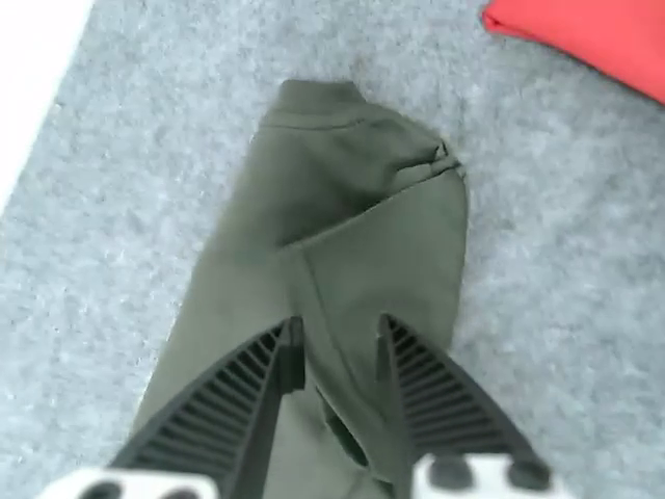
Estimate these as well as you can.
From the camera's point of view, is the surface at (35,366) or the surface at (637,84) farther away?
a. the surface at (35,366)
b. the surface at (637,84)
a.
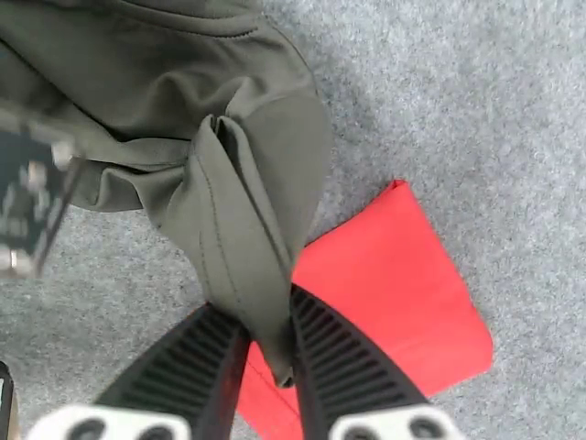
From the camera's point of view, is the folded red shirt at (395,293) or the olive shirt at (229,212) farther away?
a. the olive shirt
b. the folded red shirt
b.
